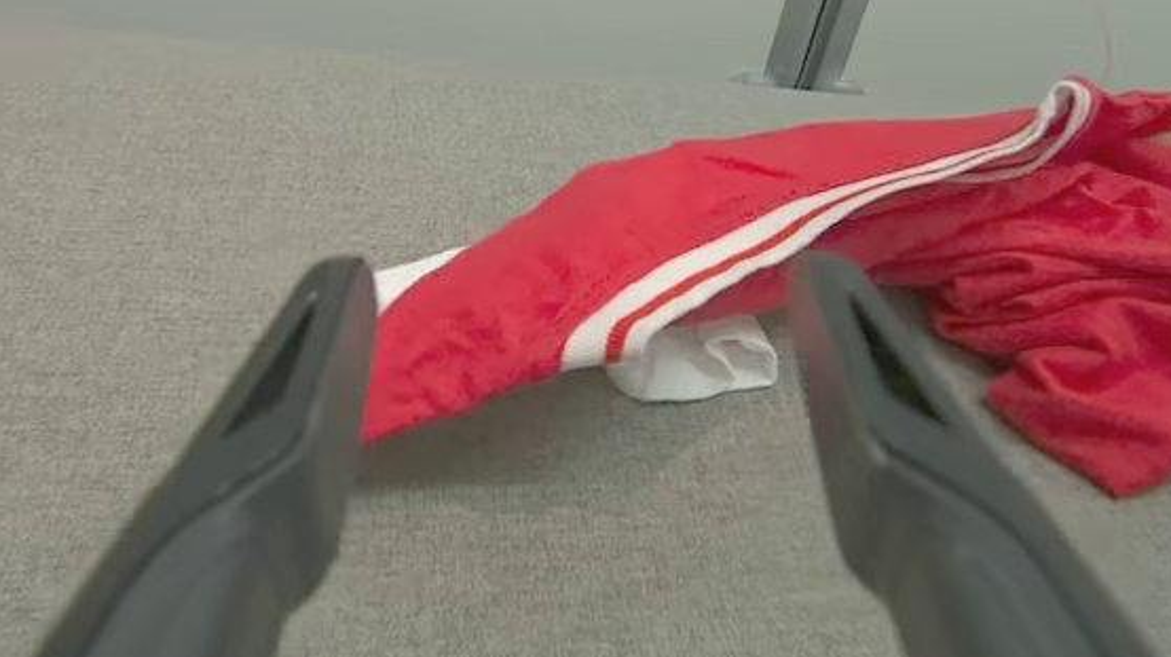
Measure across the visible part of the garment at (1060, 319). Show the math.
Real size ~ 9.6 cm
Edges: (1046, 450), (1087, 82)
Size in the image = sqrt((1087 - 1046)**2 + (450 - 82)**2) = 370 px
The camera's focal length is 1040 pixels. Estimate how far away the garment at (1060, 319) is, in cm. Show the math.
Depth = focal length * real size / size in the image = 1040 * 9.6 / 370 = 27.0 cm
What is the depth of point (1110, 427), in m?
0.26
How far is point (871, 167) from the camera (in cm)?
27.0
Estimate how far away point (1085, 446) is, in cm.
26.5
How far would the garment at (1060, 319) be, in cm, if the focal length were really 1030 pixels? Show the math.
Depth = focal length * real size / size in the image = 1030 * 9.6 / 370 = 26.7 cm
